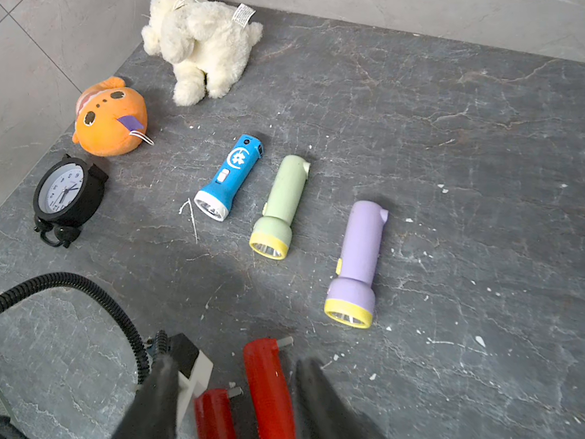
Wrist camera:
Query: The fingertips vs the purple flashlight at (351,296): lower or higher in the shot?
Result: Lower
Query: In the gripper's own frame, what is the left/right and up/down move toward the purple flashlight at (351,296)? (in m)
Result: Right by 0.106 metres and down by 0.167 metres
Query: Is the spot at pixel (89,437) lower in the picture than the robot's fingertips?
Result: Yes
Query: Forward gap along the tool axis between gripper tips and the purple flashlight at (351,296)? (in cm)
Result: 19.4 centimetres
